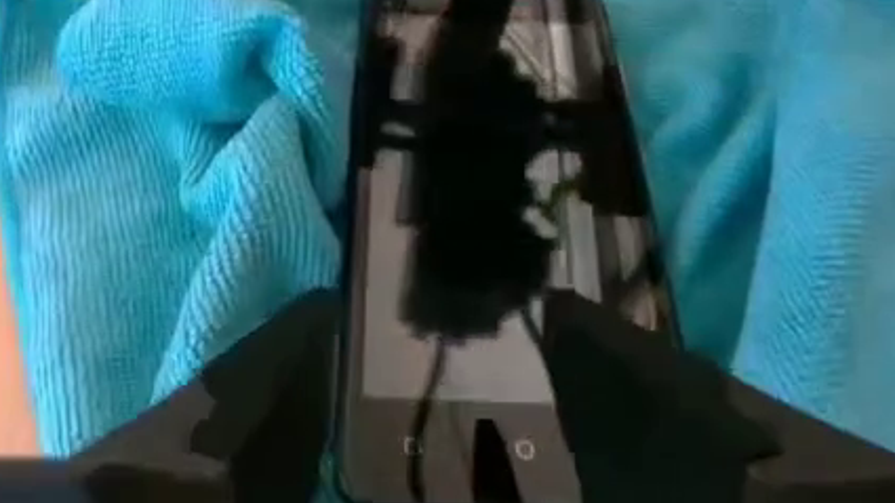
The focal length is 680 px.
How far would my fingertips travel in a straight line to get to the black phone at (500,171)? Reply in plain English. Answer: Around 66 millimetres, I'd say.
